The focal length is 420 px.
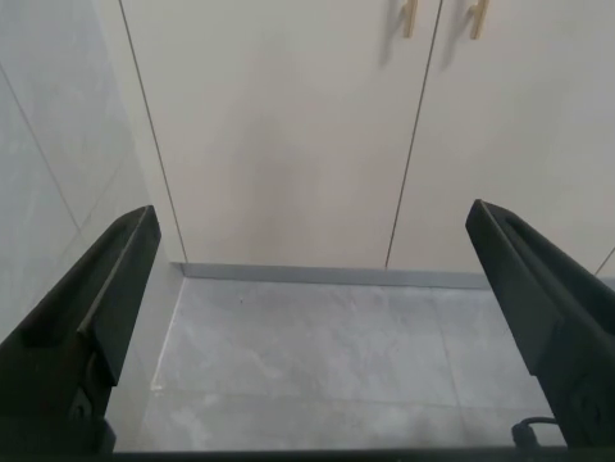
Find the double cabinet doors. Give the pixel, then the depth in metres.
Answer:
(286,128), 0.619 metres

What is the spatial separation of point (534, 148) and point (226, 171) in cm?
47.8

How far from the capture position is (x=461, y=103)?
1.961 feet

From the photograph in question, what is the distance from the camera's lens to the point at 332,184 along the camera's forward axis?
2.262ft

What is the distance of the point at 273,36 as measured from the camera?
20.90 inches

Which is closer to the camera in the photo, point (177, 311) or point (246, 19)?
point (246, 19)

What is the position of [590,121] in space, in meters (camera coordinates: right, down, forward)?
(0.407, -0.158, 0.619)

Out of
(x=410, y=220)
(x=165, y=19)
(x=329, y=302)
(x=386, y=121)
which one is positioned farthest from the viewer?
(x=329, y=302)

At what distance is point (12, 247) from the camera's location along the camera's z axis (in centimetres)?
36.7

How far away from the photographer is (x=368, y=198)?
70.9 cm

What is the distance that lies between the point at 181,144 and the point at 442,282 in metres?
0.626

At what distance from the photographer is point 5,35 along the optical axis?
34.7 cm

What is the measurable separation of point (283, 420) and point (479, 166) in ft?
1.734

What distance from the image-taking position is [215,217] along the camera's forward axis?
0.729 metres

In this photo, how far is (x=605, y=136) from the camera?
63.5 centimetres

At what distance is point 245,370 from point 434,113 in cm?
54.5

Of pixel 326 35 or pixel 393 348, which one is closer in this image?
pixel 326 35

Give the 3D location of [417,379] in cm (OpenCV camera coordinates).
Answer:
(20.0, 27.3, 77.0)
